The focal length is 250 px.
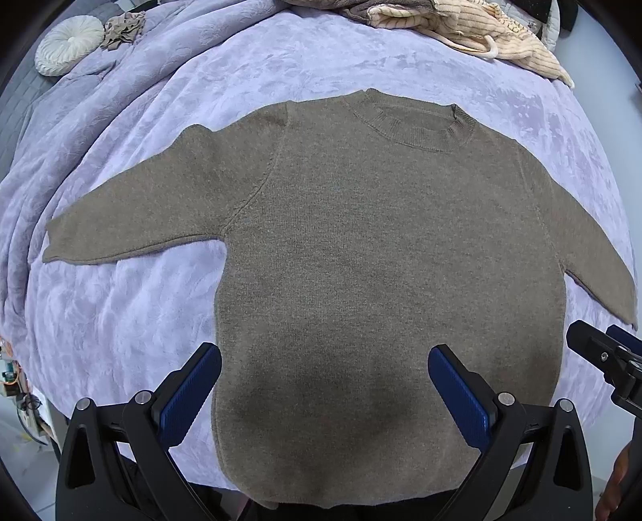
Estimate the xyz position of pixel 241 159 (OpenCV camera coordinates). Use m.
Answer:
(-0.095, -0.133, 0.257)

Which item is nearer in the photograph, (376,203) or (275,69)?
(376,203)

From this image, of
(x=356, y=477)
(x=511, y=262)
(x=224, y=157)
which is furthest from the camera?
(x=224, y=157)

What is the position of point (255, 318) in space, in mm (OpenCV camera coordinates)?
(-61, 41, 217)

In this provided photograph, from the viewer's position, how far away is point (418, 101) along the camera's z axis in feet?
0.86

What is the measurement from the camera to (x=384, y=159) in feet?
0.83

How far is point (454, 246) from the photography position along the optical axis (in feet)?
0.74

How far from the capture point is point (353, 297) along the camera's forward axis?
0.22m

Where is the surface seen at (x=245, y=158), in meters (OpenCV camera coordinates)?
(-0.090, -0.133, 0.257)

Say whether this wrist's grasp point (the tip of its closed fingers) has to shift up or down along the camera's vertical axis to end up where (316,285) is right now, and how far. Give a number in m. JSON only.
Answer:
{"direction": "up", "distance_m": 0.024}

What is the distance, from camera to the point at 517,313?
21.0cm

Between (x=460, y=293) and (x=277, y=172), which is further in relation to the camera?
(x=277, y=172)

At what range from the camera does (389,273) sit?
0.22 metres

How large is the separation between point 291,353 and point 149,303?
0.17m

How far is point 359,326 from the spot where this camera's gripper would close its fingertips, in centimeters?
8.7

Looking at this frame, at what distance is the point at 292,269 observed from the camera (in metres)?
0.23

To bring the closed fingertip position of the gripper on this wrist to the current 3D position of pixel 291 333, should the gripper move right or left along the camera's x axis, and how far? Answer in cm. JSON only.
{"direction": "left", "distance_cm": 2.7}

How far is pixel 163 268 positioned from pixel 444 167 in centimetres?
34.1

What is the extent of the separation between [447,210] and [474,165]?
0.297 ft

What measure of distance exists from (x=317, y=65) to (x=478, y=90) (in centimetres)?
26.7

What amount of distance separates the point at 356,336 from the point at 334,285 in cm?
4.9

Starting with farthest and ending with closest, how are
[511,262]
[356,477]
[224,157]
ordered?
[224,157]
[511,262]
[356,477]

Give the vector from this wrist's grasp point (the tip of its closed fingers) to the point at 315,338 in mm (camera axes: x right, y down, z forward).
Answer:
(-6, 22, 80)

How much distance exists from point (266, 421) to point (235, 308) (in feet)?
0.36

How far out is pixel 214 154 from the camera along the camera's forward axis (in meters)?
0.25

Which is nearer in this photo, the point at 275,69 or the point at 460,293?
the point at 460,293

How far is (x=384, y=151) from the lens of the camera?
254 millimetres
